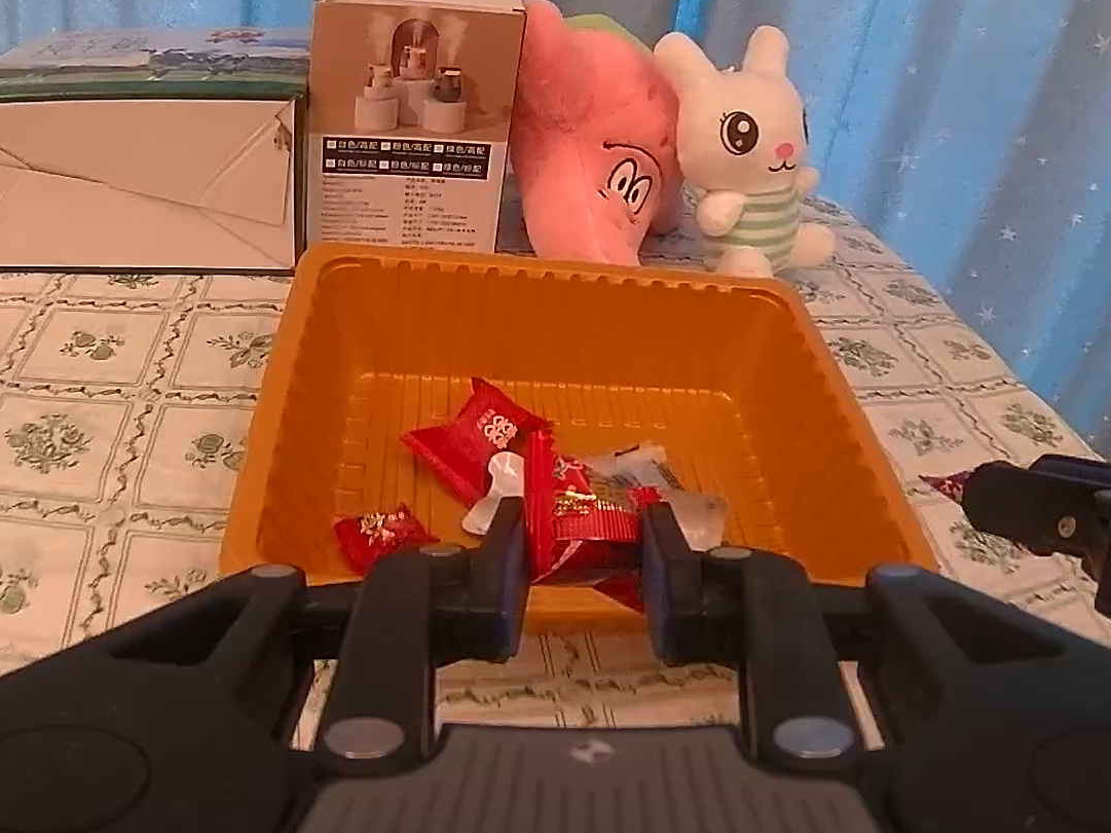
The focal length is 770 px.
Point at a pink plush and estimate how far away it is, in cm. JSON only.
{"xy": [595, 115], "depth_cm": 51.9}
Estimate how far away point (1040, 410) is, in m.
0.496
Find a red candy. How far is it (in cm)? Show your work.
Location: (492, 421)
Opposite edges: (435, 473), (509, 399)
Size in pixels = sqrt((509 - 435)^2 + (473 - 399)^2) = 105 px
Actual size ≈ 5.1 cm
Distance = focal length * actual size / size in pixels = 770 * 5.1 / 105 = 37.4 cm
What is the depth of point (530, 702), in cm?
27.4
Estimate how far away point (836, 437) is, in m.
0.355
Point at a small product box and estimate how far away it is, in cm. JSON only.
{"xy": [412, 77], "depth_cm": 45.5}
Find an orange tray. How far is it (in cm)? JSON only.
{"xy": [720, 370], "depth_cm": 44.3}
